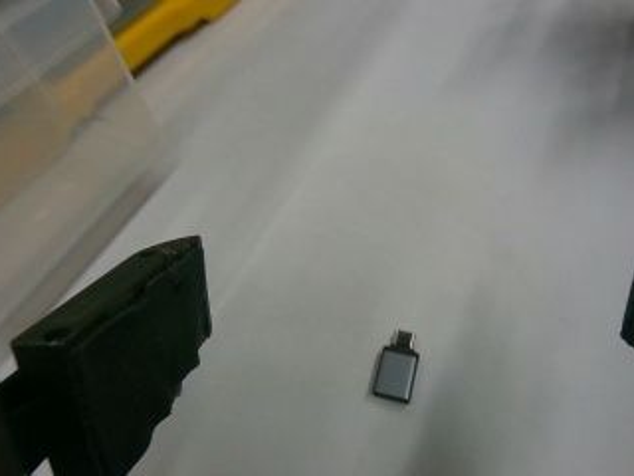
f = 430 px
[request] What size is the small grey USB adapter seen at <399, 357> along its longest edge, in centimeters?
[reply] approx. 2.6 cm
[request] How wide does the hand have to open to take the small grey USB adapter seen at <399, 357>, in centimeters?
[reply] approx. 1.4 cm
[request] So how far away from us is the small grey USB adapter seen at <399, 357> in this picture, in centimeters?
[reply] approx. 16.3 cm
